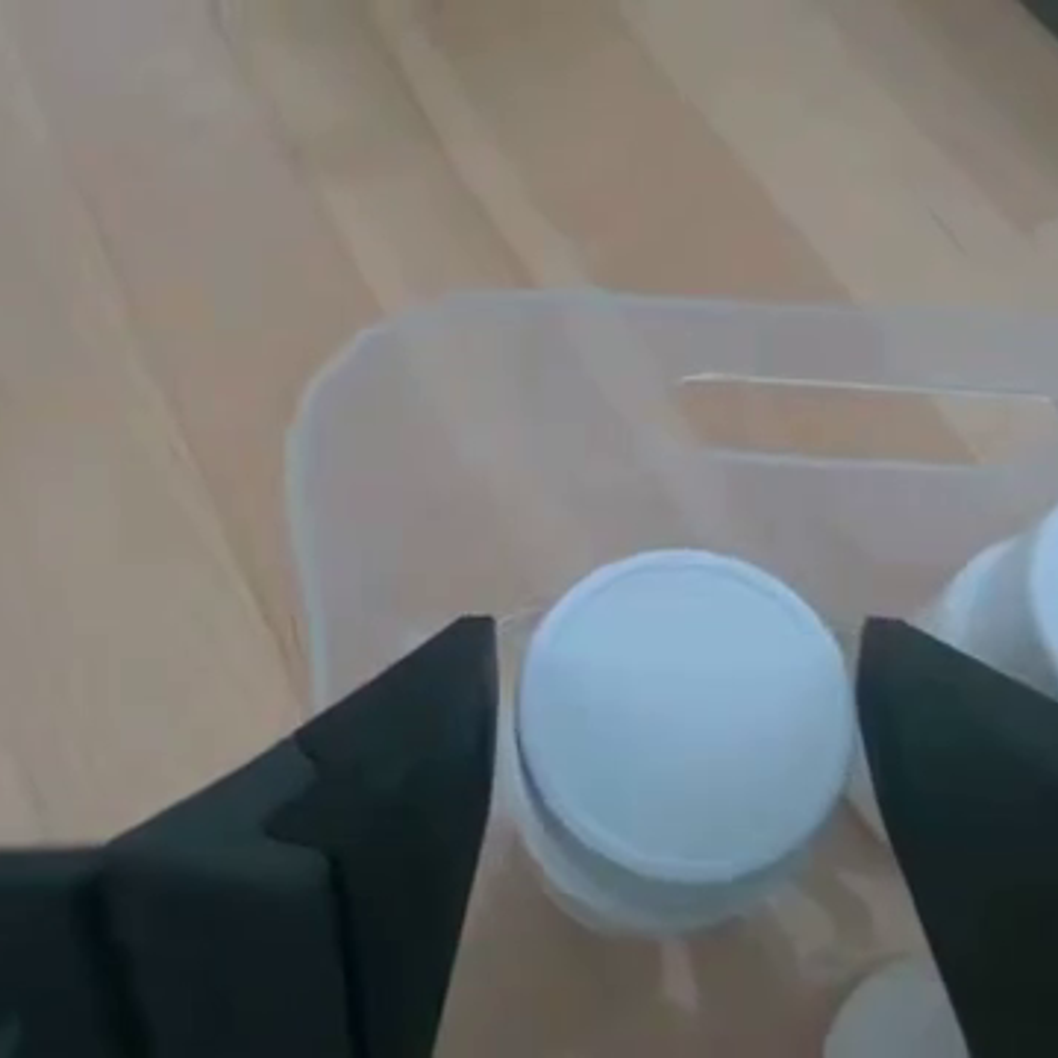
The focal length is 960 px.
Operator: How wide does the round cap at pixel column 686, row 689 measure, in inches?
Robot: 1.4
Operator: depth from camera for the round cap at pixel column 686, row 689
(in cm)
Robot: 10.0
